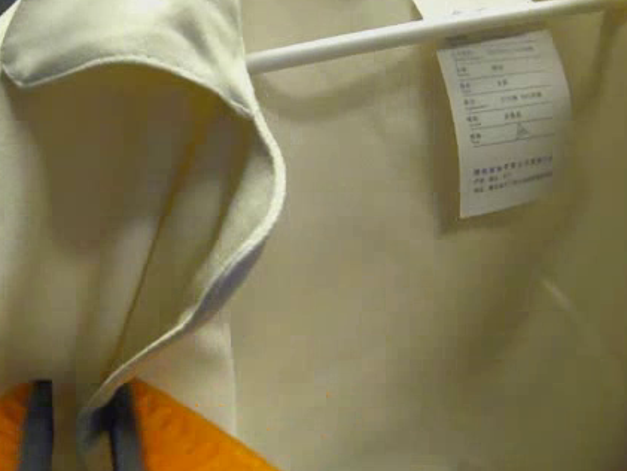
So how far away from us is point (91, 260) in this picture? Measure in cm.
The camera is 11.9 cm from point (91, 260).

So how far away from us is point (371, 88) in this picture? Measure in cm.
The camera is 20.3 cm from point (371, 88).

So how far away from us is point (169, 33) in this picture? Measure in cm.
The camera is 10.4 cm from point (169, 33).

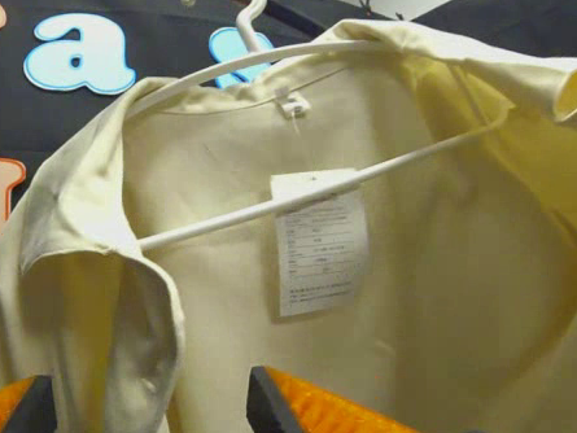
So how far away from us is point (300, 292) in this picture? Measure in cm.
The camera is 24.5 cm from point (300, 292).

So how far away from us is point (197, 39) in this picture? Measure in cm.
The camera is 86.3 cm from point (197, 39).

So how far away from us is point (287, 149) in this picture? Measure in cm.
The camera is 24.6 cm from point (287, 149).

